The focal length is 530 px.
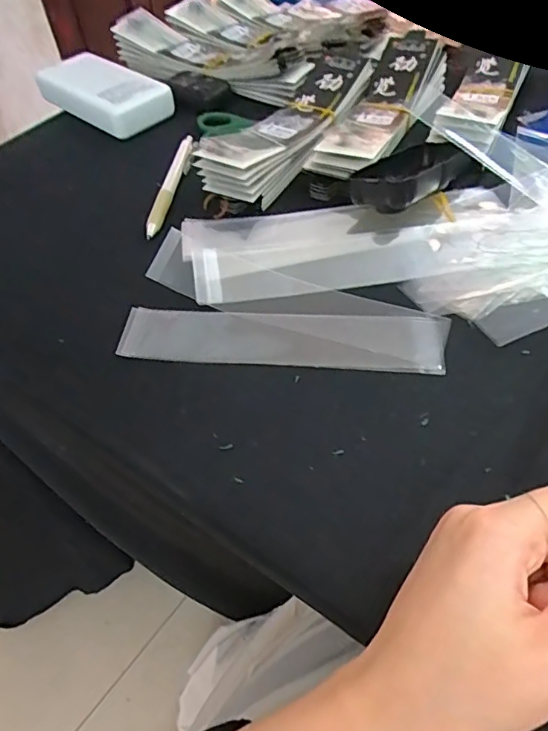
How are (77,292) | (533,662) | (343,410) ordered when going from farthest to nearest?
(77,292) → (343,410) → (533,662)

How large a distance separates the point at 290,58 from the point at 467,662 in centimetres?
50.0

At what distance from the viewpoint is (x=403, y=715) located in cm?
17.2

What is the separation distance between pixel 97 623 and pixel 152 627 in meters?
0.094

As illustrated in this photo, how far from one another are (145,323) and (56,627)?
0.804 m

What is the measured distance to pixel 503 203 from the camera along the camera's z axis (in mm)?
389

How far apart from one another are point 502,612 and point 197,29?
24.15 inches

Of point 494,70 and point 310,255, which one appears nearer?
point 310,255

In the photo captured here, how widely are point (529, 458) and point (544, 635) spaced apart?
0.107 metres

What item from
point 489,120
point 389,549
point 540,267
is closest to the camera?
point 389,549

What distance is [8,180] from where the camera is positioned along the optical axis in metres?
0.515

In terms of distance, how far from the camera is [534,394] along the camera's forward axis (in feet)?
0.926

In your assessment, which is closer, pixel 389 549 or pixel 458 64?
pixel 389 549

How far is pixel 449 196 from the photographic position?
0.394m

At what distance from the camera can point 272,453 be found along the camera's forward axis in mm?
275

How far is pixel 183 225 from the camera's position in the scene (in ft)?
1.241

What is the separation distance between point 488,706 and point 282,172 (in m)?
0.364

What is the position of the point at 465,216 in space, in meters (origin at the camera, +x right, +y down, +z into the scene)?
(0.136, -0.105, 0.375)

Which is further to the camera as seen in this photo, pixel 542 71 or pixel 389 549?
pixel 542 71

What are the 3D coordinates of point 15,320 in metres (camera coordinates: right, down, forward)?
(-0.296, -0.051, 0.604)

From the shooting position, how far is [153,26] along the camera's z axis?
544 mm

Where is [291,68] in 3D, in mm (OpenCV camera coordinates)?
(16, -277, 493)

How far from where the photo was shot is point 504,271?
0.346 m
